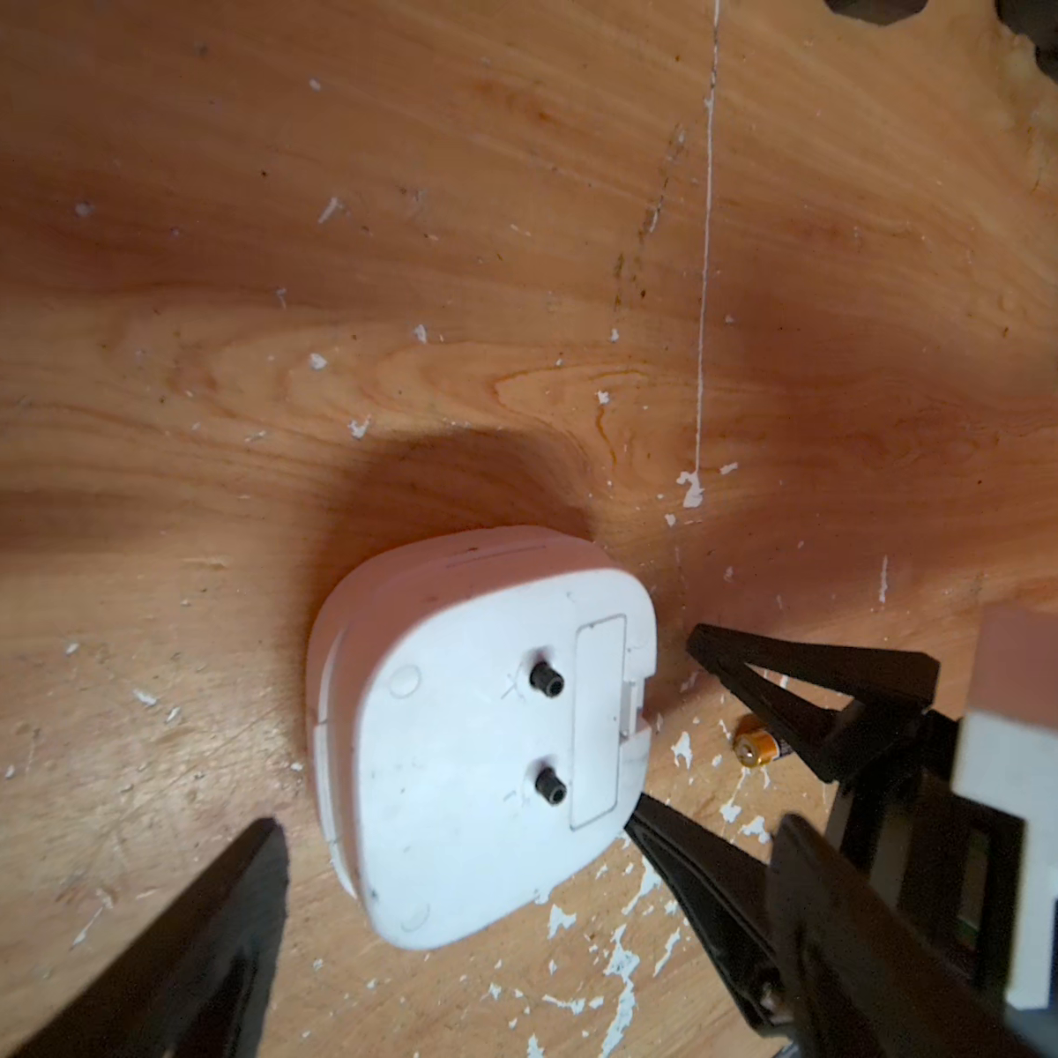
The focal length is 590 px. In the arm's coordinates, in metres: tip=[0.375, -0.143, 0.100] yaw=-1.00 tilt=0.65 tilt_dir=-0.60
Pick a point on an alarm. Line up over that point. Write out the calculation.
Alarm: at (477, 741)
Spot straight below the gripper: (418, 725)
Gap right in the picture ≈ 0.014 m
Gap up in the picture ≈ -0.009 m
Picture right, in the arm's axes = (cos(yaw), sin(yaw)) = (cos(-1.00), sin(-1.00)) = (0.540, -0.841)
Picture up, in the arm's axes = (-sin(yaw), cos(yaw)) = (0.841, 0.540)
Move = gap right * picture right + gap up * picture up = 0.014 * (0.540, -0.841) + (-0.009) * (0.841, 0.540) = (0.000, -0.017) m
Target = tip + move = (0.375, -0.143) + (0.000, -0.017) = (0.375, -0.160) m
Distance to move = sqrt(0.000^2 + (-0.017)^2) = 0.017 m
Already lined up (within 0.02 m)? 0.017 < 0.02, so yes
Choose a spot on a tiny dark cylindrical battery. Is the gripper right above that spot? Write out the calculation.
Tiny dark cylindrical battery: at (757, 750)
Spot straight below the gripper: (418, 725)
Gap right in the picture ≈ 0.173 m
Gap up in the picture ≈ -0.088 m
Picture right, in the arm's axes = (cos(yaw), sin(yaw)) = (cos(-1.00), sin(-1.00)) = (0.540, -0.841)
Picture up, in the arm's axes = (-sin(yaw), cos(yaw)) = (0.841, 0.540)
Move = gap right * picture right + gap up * picture up = 0.173 * (0.540, -0.841) + (-0.088) * (0.841, 0.540) = (0.019, -0.193) m
Target = tip + move = (0.375, -0.143) + (0.019, -0.193) = (0.394, -0.336) m
Distance to move = sqrt(0.019^2 + (-0.193)^2) = 0.194 m
Lined up (within 0.02 m)? 0.194 >= 0.02, so no
